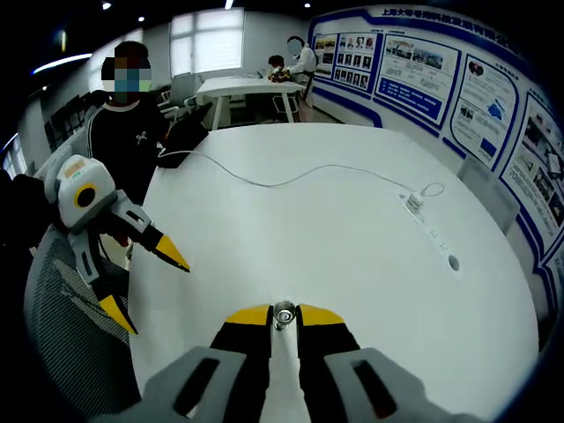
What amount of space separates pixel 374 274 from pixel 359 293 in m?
0.044

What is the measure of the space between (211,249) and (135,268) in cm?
14.1

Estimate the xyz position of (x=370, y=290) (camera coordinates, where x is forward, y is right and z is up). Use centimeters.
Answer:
(23.6, 12.4, -10.8)

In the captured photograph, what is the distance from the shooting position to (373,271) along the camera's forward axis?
257mm

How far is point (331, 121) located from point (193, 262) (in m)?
3.647

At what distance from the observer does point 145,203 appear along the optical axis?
0.316m

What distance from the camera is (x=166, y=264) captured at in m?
0.233

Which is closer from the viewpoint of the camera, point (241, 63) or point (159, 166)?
point (159, 166)

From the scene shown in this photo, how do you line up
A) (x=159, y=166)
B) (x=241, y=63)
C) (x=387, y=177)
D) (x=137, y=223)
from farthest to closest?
(x=241, y=63) > (x=387, y=177) > (x=159, y=166) > (x=137, y=223)

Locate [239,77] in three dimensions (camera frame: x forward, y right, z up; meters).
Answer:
(2.295, -0.748, 2.231)

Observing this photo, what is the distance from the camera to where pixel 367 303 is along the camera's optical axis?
0.222m

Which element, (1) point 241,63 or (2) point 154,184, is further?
(1) point 241,63

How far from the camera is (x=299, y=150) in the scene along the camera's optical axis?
498 millimetres

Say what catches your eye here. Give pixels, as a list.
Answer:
- person (124, 132)

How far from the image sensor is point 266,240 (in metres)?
0.285

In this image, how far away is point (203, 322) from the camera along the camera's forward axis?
188mm

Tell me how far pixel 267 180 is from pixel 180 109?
2127 millimetres

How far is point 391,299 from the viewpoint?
225 mm
